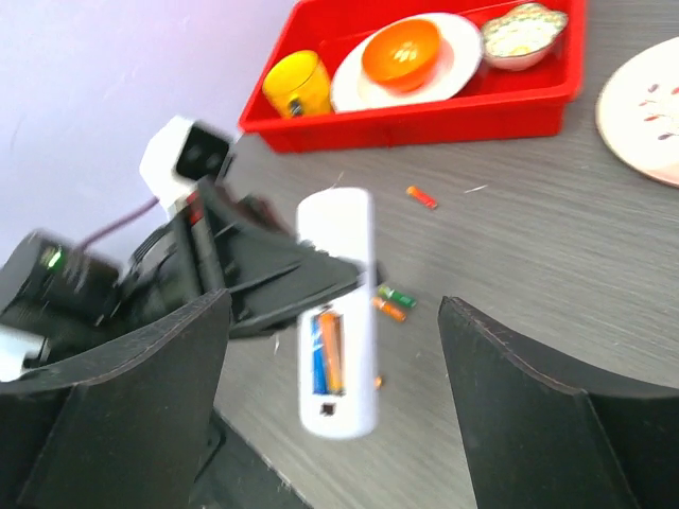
Q1. What is the fingertip distance to the orange battery @ (331, 320)? Use centimetres.
A1. 8.0 centimeters

Q2. The blue battery @ (316, 336) is on the left or the right of the end effector?
A2. left

Q3. How far is the blue battery @ (316, 336) in front of your fingers, counting only the gripper's forward direction? Use centimetres.
A3. 3.1 centimeters

